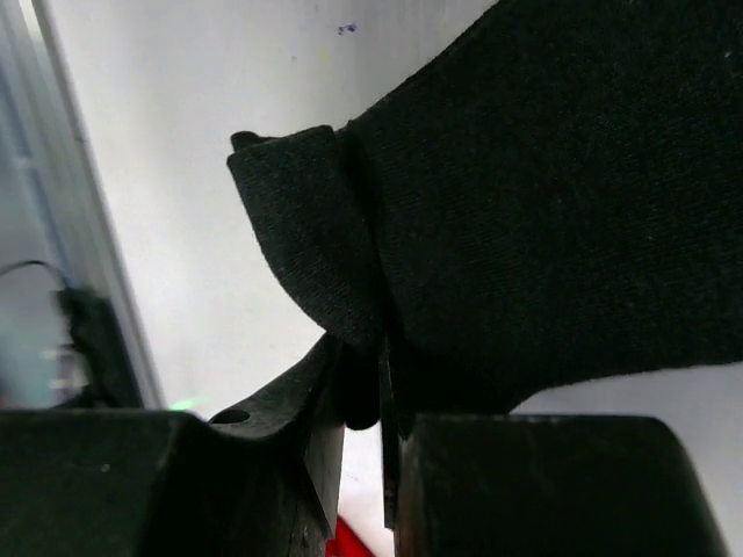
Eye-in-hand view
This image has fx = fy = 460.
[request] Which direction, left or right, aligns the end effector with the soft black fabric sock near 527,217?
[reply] right
